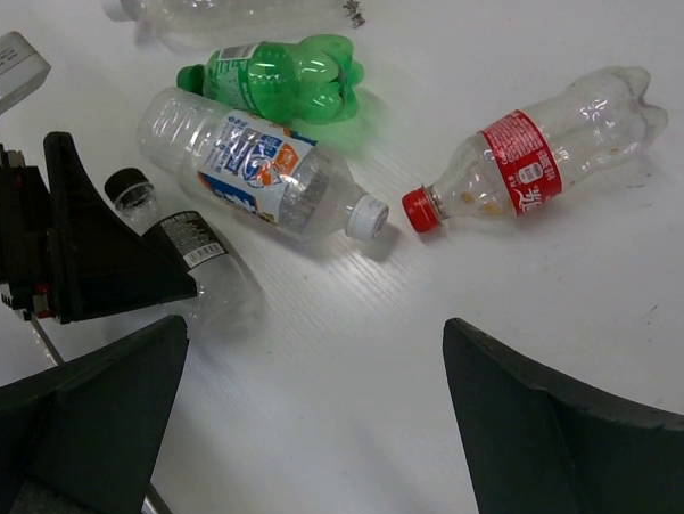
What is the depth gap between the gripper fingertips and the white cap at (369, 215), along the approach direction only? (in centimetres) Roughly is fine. About 13 centimetres along the axis.
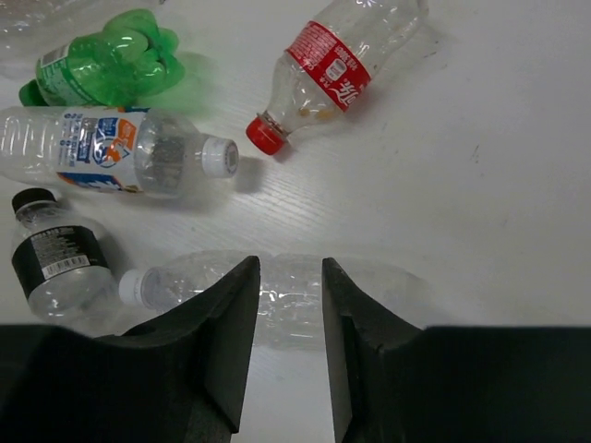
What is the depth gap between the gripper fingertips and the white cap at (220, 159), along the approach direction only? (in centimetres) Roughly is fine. About 12 centimetres along the axis.
